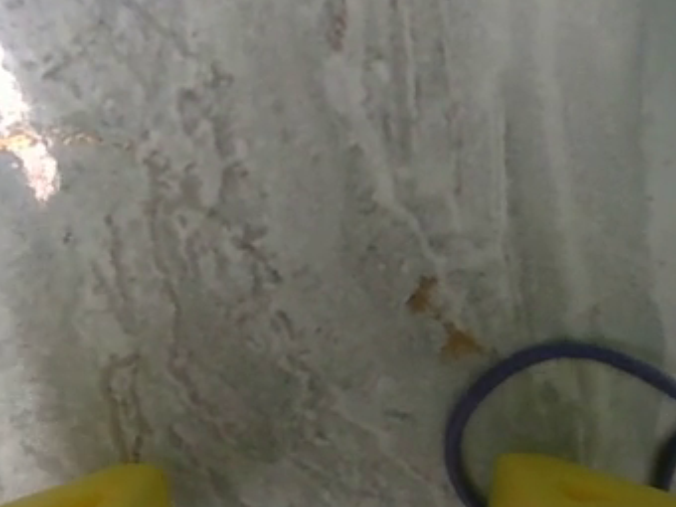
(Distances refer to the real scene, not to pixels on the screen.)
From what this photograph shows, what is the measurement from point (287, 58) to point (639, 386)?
2.18 inches

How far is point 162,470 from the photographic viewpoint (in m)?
0.09

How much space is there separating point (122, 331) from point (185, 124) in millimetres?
26

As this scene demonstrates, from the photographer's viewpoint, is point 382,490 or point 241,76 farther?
point 382,490

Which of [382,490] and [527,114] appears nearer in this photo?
[527,114]

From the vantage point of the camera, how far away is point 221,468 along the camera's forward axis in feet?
0.32

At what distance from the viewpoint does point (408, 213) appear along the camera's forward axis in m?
0.08

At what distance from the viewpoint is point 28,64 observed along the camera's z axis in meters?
0.07

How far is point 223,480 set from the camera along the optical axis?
97 millimetres

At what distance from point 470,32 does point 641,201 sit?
0.03 meters

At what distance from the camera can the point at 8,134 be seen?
0.254 ft

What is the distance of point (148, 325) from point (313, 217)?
2.3cm

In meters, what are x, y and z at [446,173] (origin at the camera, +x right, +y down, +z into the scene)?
(0.011, -0.008, 0.080)

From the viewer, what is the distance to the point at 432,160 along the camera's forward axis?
79mm

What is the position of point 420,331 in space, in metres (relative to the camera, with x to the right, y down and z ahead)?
(0.009, 0.009, 0.088)

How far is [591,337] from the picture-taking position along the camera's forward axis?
8.9cm

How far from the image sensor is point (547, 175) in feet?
0.26

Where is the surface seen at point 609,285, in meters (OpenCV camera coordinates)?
(0.030, 0.003, 0.086)

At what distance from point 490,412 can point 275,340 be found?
1.06 inches
